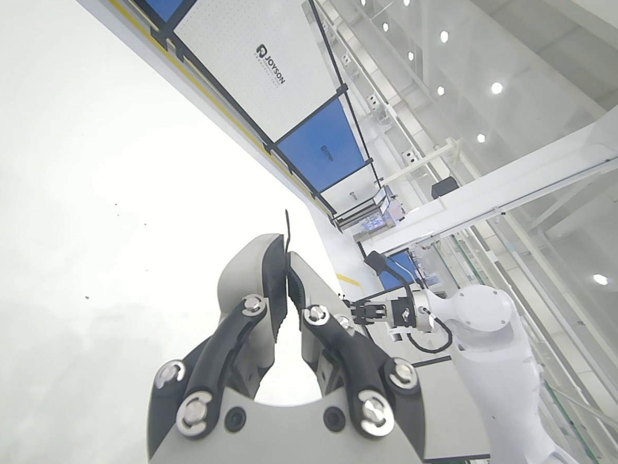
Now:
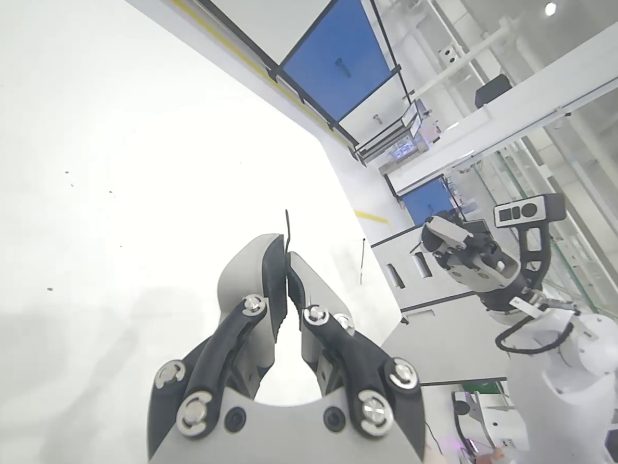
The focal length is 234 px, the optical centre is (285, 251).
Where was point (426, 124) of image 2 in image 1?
[393, 205]
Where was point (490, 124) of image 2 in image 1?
[444, 212]
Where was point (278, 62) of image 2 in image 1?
[273, 140]
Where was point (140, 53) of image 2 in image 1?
[185, 124]
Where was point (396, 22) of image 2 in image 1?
[369, 127]
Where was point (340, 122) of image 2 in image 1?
[322, 193]
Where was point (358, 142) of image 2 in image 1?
[336, 211]
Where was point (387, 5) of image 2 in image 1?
[362, 115]
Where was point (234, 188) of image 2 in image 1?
[242, 234]
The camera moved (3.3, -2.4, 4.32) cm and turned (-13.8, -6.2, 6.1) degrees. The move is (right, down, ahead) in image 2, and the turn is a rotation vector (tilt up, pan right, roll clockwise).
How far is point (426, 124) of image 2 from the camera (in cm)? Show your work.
Match in image 1: (393, 205)
Lens distortion: small
Corrected for the turn = (393, 205) rotated by (13.8, 6.2, -6.1) degrees = (428, 122)
Disparity in x = 428 − 426 = 2 px, too small to triangulate
Depth by eye ≈ 349.9 cm
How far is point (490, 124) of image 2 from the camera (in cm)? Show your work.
Match in image 1: (444, 212)
Lens distortion: small
Corrected for the turn = (444, 212) rotated by (13.8, 6.2, -6.1) degrees = (491, 122)
Disparity in y = 122 − 124 = -2 px, too small to triangulate
Depth by eye ≈ 301.4 cm
